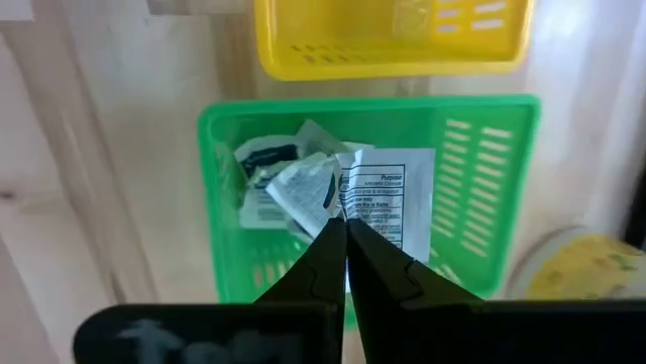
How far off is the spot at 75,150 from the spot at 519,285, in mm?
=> ~322 millimeters
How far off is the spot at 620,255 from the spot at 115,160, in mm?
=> ~336 millimeters
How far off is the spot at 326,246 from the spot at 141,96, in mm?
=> ~126 millimeters
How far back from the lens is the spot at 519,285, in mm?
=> The camera is 272 millimeters from the spot at 519,285.
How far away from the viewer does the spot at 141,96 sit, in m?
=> Looks like 0.155 meters.
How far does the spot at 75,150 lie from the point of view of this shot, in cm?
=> It's 15.5 centimeters away.
